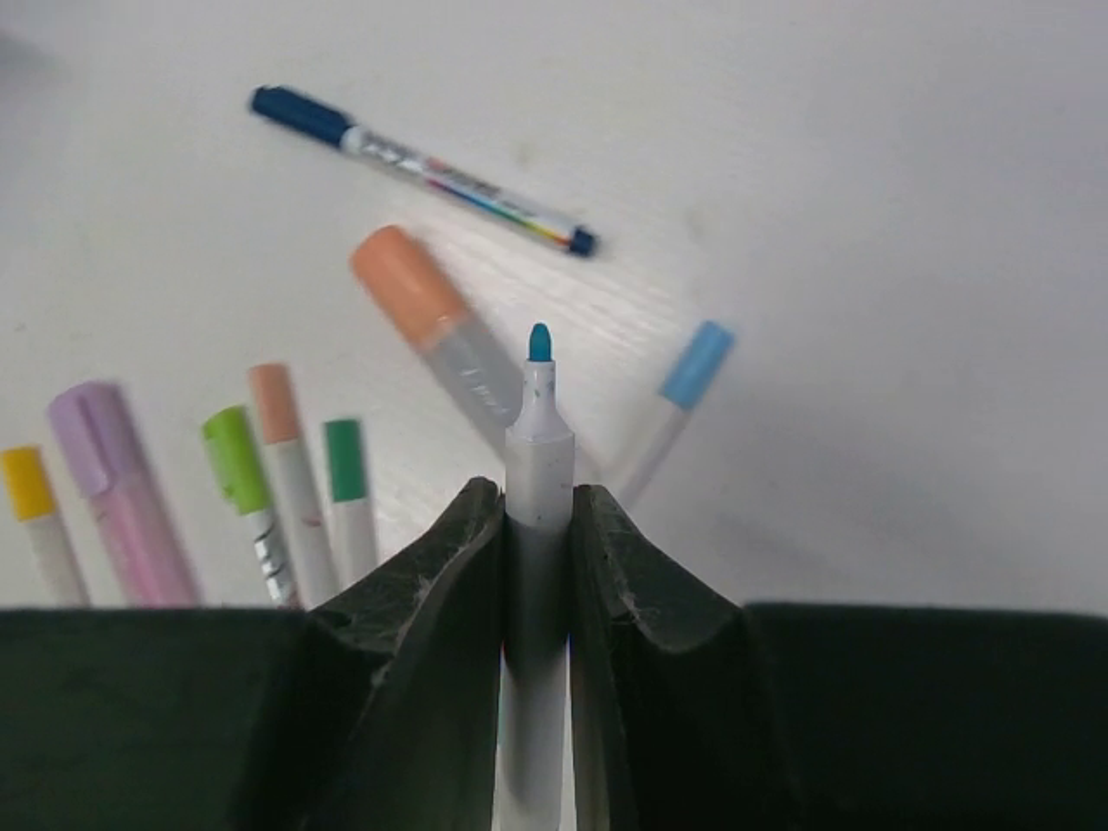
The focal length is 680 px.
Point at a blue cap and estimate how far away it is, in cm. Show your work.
Location: (698, 364)
Edge pixels: (675, 402), (722, 327)
Size in pixels = √((722 - 675)² + (402 - 327)²) = 89 px
True size ≈ 3.0 cm
Depth = focal length × true size / size in pixels = 680 × 3.0 / 89 = 22.9 cm
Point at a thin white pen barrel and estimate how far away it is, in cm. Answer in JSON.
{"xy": [47, 535], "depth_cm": 28.0}
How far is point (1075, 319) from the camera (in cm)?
21.6
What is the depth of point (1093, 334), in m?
0.21
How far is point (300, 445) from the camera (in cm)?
26.1
